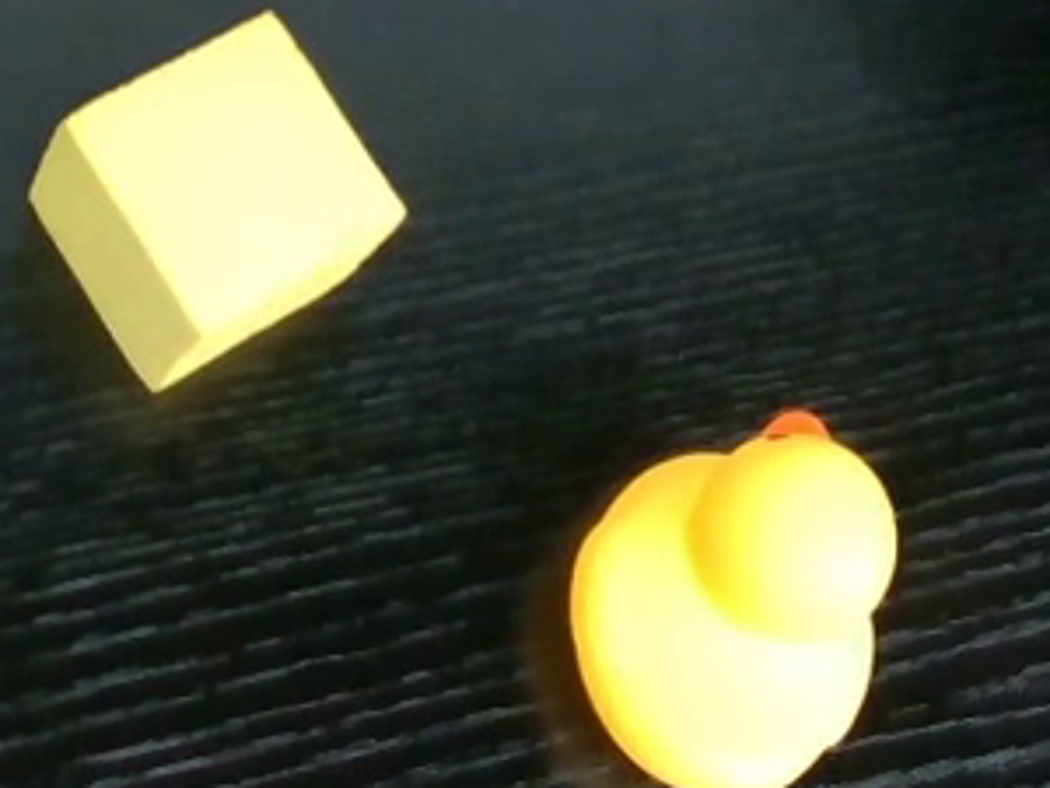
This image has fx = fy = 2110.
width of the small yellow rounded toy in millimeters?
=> approximately 55 millimetres
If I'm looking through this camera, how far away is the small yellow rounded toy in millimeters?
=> approximately 305 millimetres
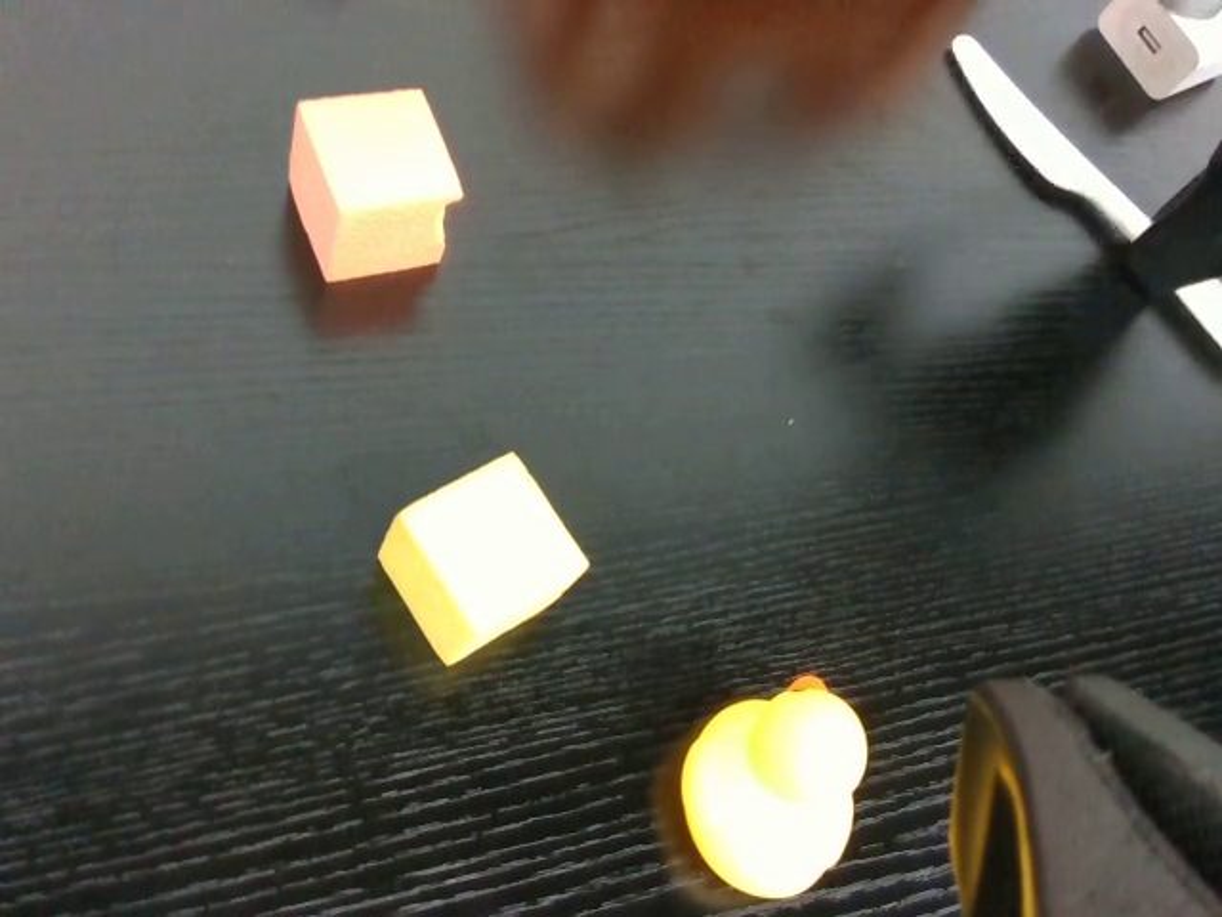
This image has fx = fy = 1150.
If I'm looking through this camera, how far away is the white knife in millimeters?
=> approximately 485 millimetres
